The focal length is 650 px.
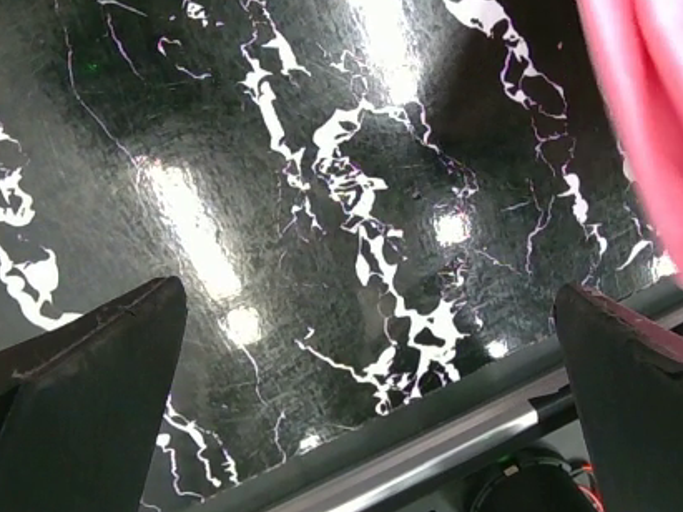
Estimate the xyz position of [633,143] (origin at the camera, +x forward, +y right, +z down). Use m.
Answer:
(0.220, 0.103, -0.039)

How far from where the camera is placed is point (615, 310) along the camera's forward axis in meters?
0.122

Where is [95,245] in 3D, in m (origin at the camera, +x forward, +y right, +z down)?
(0.276, -0.102, -0.005)

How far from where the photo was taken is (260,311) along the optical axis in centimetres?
30.5

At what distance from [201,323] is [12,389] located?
21.5 cm

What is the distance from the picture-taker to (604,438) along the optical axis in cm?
12.1

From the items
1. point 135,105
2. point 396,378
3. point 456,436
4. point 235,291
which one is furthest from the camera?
point 456,436

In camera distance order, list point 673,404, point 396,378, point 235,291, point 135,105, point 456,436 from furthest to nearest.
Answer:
point 456,436 → point 396,378 → point 235,291 → point 135,105 → point 673,404

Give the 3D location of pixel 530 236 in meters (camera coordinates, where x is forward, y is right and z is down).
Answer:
(0.323, 0.096, -0.010)

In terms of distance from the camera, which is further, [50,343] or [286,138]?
[286,138]

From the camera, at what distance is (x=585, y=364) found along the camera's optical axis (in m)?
0.131

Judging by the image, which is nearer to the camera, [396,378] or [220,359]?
[220,359]

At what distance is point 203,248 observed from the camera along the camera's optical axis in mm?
287

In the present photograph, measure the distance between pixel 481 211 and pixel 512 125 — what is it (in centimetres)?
4.4

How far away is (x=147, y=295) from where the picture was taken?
0.135 m

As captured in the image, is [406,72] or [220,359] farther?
[220,359]

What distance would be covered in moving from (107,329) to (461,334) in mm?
246

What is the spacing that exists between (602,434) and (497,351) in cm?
22.6

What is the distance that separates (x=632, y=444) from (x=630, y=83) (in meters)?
0.156

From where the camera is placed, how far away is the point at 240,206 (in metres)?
0.283

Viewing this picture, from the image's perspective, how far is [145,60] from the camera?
0.829ft

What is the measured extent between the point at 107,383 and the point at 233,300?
18.8cm

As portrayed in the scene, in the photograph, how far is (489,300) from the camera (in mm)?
331
